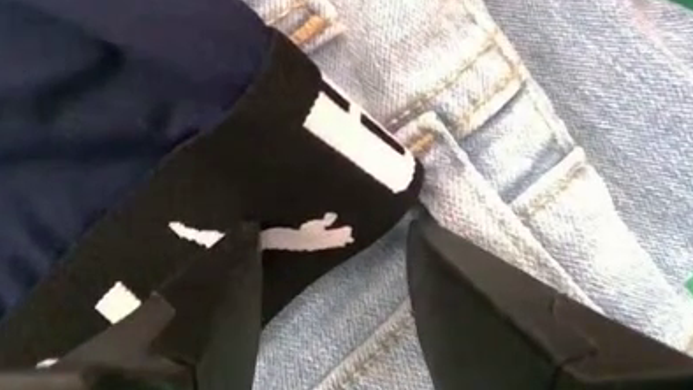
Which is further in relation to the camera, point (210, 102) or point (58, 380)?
point (210, 102)

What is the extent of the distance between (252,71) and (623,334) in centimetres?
7.4

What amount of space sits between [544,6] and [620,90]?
0.079 feet

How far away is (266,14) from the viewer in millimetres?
110

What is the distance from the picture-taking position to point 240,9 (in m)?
0.11

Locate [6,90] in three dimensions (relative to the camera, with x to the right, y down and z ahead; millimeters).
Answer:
(-65, -20, 102)

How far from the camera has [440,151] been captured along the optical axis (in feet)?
0.39

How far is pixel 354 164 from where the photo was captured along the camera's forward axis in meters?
0.11

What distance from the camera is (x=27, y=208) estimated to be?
0.334 feet

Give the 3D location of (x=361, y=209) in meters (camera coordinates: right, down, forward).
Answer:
(0.002, 0.003, 0.110)

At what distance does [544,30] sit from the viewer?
12.8 cm

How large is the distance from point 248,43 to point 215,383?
6.4 cm

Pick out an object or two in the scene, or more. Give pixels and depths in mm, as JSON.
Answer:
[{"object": "black printed waistband", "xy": [312, 180], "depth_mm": 107}, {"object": "denim", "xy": [540, 127], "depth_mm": 123}]

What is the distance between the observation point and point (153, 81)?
108 mm

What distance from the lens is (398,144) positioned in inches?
4.42

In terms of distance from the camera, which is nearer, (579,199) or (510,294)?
(510,294)

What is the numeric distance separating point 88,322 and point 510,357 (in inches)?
2.66

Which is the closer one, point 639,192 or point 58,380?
point 58,380
